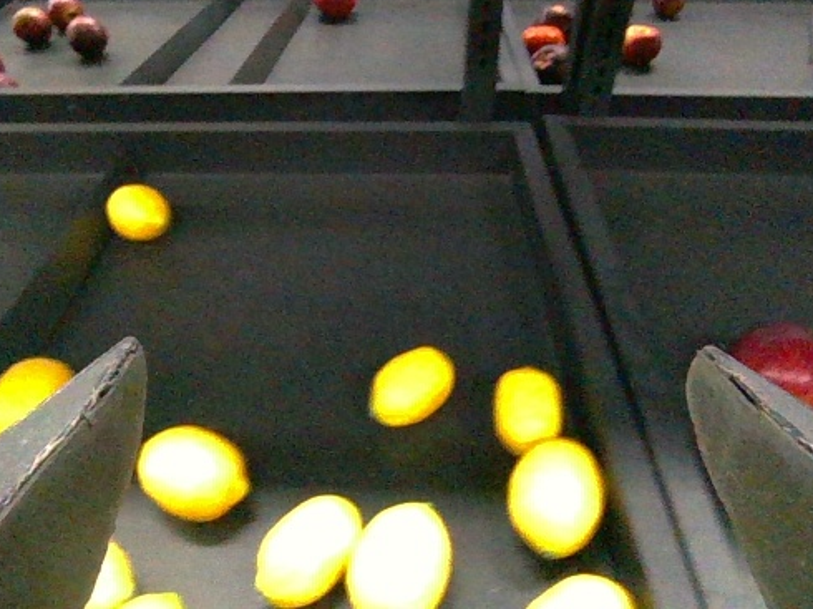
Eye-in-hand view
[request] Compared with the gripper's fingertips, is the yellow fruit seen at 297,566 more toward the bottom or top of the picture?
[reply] bottom
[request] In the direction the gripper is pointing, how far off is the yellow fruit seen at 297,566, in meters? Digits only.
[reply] 0.187
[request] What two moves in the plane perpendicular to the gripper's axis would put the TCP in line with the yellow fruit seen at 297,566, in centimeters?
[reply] left by 5.2 and down by 35.0
